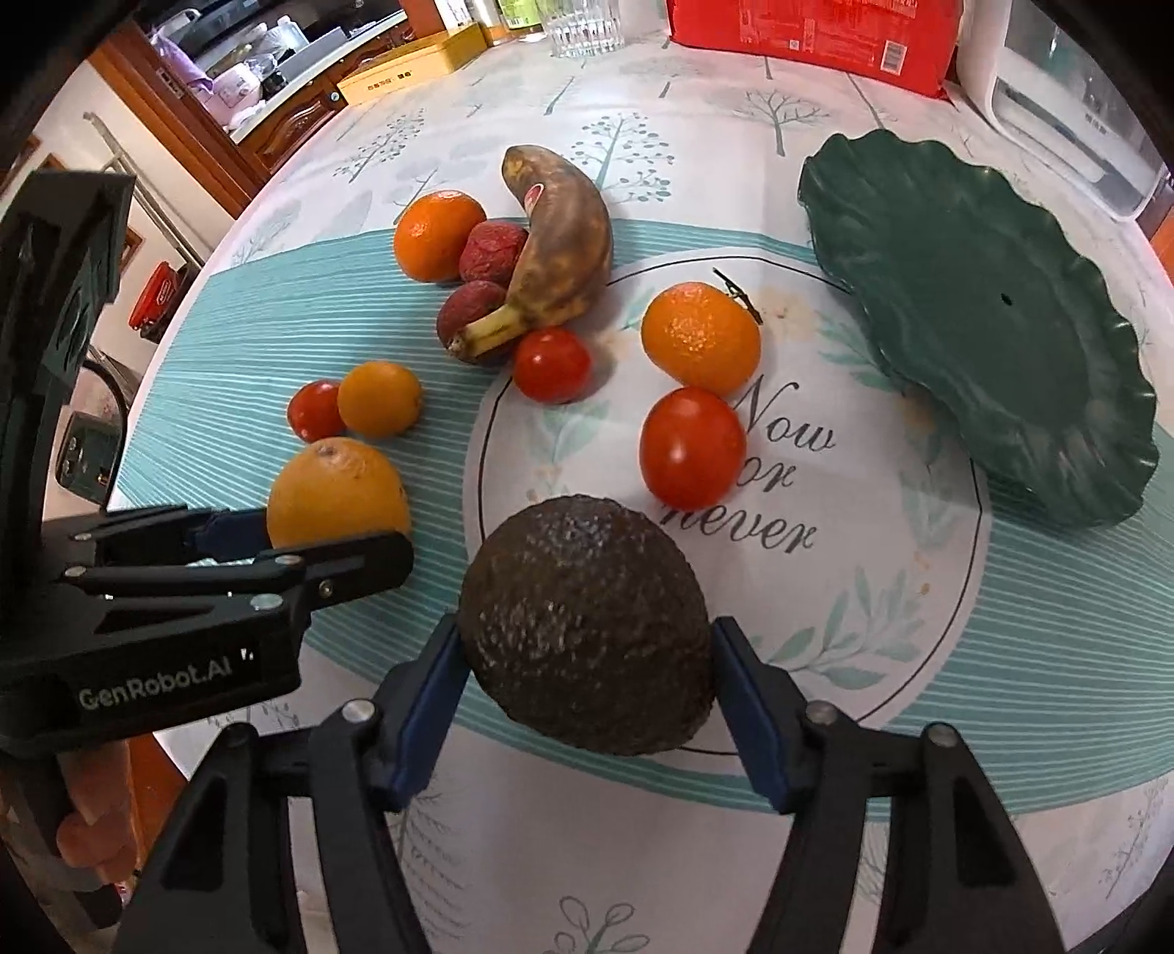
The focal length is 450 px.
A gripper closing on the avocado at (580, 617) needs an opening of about 5.9 centimetres.
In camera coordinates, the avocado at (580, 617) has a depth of 9.1 centimetres.
